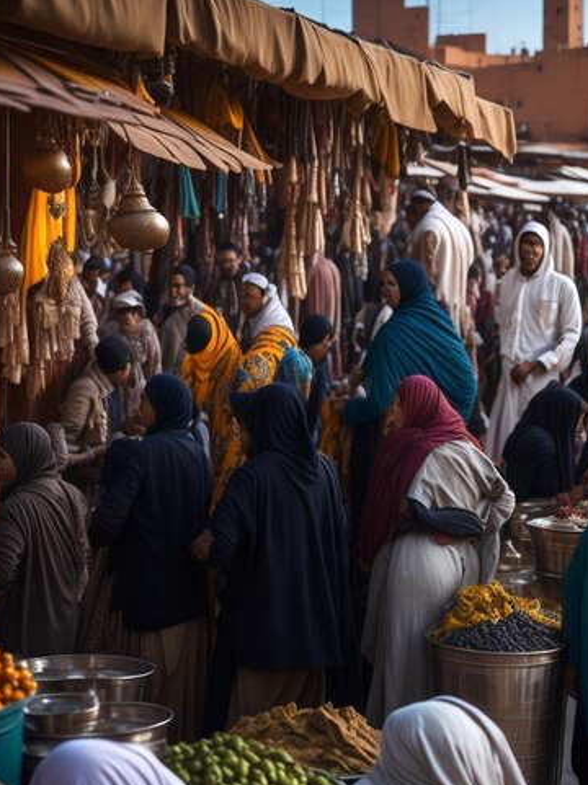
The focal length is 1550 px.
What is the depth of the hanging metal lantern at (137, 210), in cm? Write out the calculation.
Edges: (126, 188), (166, 244)
Real span ≈ 26.1 cm
Span in the image = sqrt((166 - 126)^2 + (244 - 188)^2) = 69 px
Depth = focal length * real span / span in the image = 1550 * 26.1 / 69 = 586.3 cm
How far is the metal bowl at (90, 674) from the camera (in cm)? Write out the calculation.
Edges: (29, 670), (155, 673)
Real span ≈ 37.2 cm
Span in the image = sqrt((155 - 29)^2 + (673 - 670)^2) = 126 px
Depth = focal length * real span / span in the image = 1550 * 37.2 / 126 = 457.6 cm
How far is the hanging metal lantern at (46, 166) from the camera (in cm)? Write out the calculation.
Edges: (24, 169), (73, 169)
Real span ≈ 17.8 cm
Span in the image = 73 - 24 = 49 px
Depth = focal length * real span / span in the image = 1550 * 17.8 / 49 = 563.1 cm
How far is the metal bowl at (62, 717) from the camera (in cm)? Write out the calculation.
Edges: (24, 717), (99, 713)
Real span ≈ 19.2 cm
Span in the image = sqrt((99 - 24)^2 + (717 - 713)^2) = 75 px
Depth = focal length * real span / span in the image = 1550 * 19.2 / 75 = 396.8 cm
